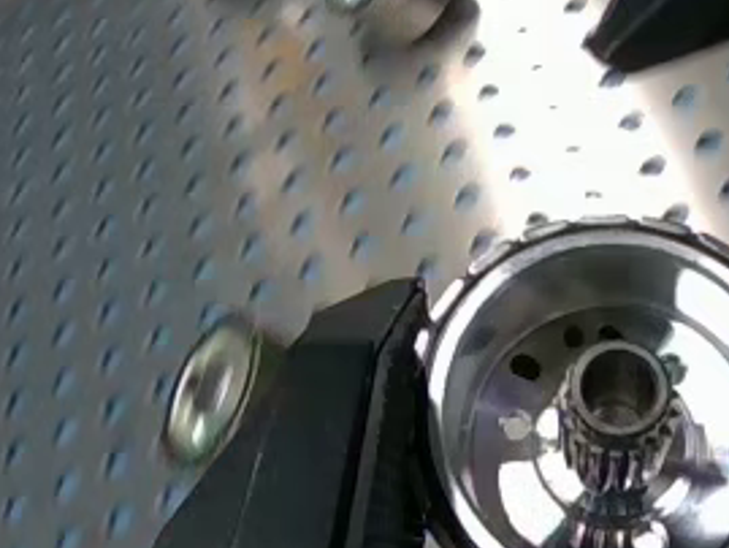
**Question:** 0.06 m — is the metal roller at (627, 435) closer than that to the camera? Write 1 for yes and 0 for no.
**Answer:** 0

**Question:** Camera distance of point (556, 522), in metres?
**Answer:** ~0.089 m

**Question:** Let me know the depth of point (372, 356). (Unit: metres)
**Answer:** ~0.088 m

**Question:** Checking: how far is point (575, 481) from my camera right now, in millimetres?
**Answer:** ~89 mm

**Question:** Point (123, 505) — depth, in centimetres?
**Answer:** ~27.2 cm

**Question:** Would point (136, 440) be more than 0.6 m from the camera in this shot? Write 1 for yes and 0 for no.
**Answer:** 0

